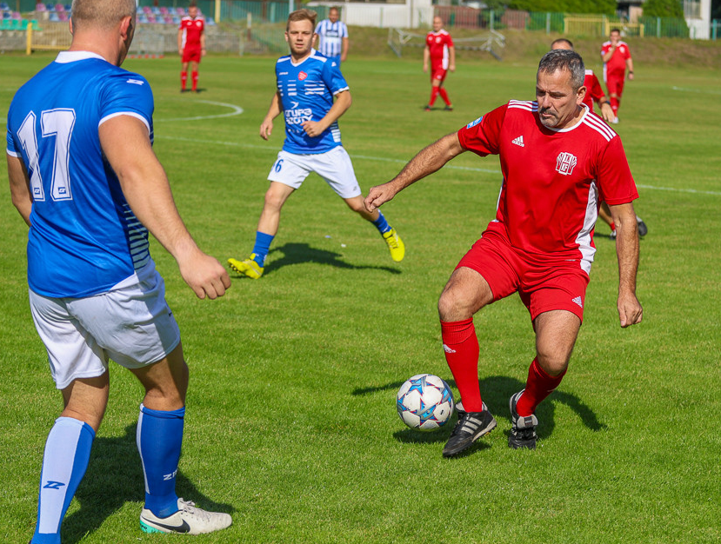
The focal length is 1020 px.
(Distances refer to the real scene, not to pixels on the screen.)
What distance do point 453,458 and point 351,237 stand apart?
6166mm

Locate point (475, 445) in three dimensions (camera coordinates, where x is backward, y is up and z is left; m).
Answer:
(-5.63, -0.96, -0.63)

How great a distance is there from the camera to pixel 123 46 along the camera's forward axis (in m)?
3.89

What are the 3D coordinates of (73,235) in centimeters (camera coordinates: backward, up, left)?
(-376, 14, 107)

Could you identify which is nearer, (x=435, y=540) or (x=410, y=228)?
(x=435, y=540)

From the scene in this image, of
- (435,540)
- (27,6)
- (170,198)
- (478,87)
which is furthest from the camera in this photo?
(27,6)

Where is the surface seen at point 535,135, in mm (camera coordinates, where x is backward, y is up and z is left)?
(-5452, 731, -932)

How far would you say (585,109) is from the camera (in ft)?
18.2

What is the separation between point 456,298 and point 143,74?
33.0 metres

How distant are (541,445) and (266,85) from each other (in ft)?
95.6

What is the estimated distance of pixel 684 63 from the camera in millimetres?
65506

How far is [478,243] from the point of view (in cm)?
578

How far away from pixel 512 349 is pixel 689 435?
1.84 meters

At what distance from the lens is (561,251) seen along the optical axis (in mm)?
5608

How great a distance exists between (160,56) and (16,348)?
46.9 meters

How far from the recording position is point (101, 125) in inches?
139

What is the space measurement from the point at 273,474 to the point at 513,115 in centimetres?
231

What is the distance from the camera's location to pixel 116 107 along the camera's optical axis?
3.54 m

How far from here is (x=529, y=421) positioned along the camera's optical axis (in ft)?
18.2

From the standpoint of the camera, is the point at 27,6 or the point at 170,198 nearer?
the point at 170,198

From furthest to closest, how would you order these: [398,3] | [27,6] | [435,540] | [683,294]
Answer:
[398,3], [27,6], [683,294], [435,540]

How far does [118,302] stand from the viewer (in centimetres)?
375

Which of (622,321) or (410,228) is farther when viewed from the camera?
(410,228)
